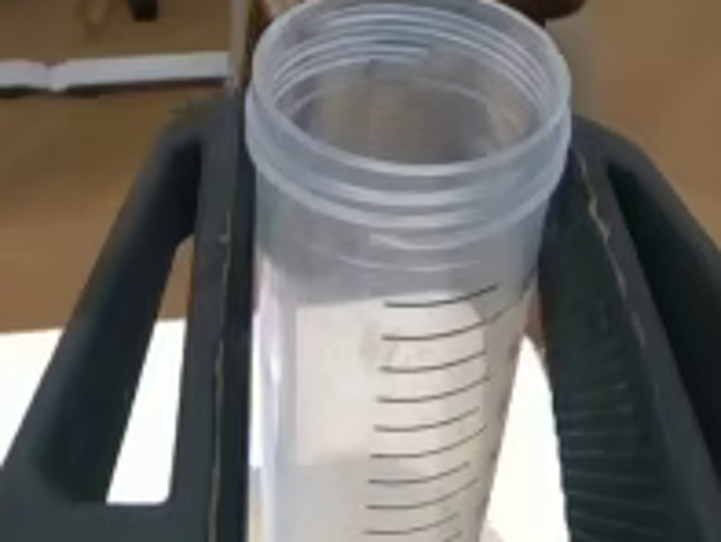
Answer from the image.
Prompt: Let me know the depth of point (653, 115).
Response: 175.7 cm.

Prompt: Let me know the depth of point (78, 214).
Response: 150.6 cm.

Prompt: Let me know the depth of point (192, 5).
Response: 188.6 cm.

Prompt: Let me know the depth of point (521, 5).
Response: 107.9 cm.

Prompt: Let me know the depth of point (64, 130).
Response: 162.6 cm.

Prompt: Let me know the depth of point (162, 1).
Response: 188.6 cm.

